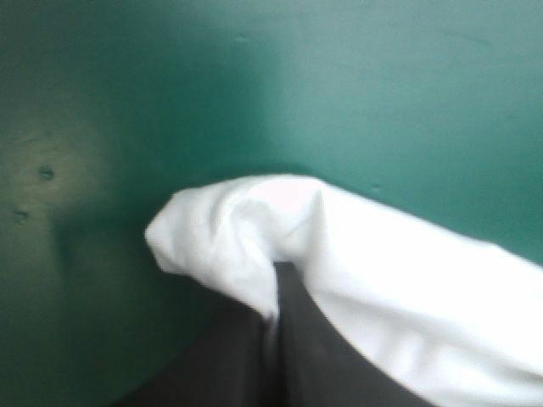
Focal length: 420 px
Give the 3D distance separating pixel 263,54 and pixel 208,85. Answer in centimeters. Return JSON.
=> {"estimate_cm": 1.7}
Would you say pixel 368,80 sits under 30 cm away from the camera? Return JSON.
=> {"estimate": true}
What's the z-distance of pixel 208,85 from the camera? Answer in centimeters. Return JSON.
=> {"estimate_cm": 11.2}
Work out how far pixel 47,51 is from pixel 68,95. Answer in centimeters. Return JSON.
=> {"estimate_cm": 1.1}
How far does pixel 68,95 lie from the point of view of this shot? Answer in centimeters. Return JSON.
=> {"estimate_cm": 11.0}
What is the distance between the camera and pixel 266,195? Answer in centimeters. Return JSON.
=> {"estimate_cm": 11.3}
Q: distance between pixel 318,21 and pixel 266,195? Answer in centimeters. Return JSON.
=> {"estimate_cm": 4.7}
